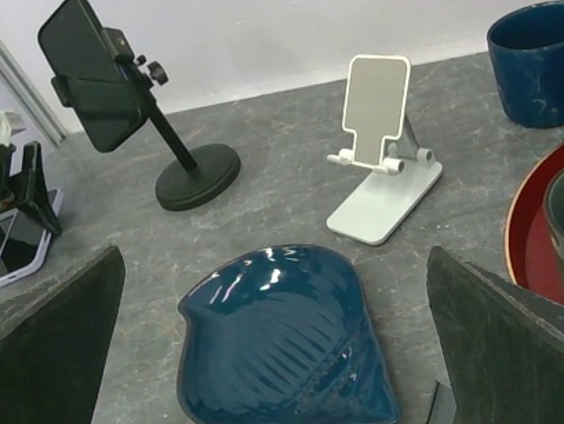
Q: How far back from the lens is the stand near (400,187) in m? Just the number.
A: 0.495
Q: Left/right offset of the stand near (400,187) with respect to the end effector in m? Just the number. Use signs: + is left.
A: -0.114
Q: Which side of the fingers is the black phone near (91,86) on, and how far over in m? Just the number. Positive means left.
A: +0.183
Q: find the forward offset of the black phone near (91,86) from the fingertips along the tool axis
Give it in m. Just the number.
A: 0.341
